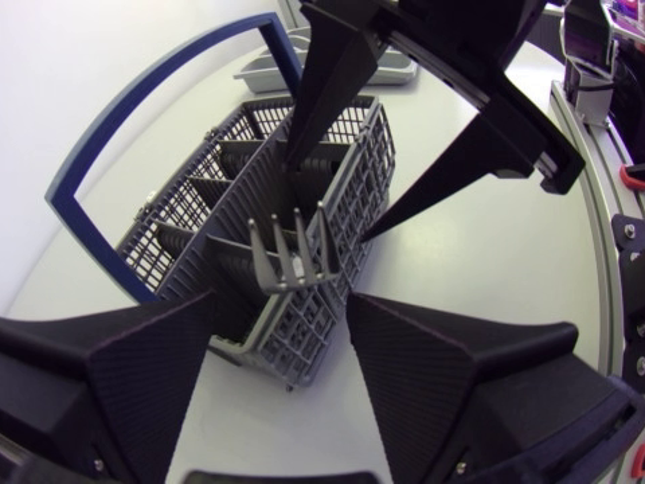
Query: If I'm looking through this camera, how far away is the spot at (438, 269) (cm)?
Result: 25.7
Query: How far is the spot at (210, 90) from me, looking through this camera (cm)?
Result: 66.7
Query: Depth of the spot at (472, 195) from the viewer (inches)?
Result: 11.5
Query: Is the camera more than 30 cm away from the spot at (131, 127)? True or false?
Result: True.
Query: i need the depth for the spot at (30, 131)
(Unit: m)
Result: 0.378
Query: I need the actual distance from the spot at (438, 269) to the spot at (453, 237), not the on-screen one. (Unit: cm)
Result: 3.8
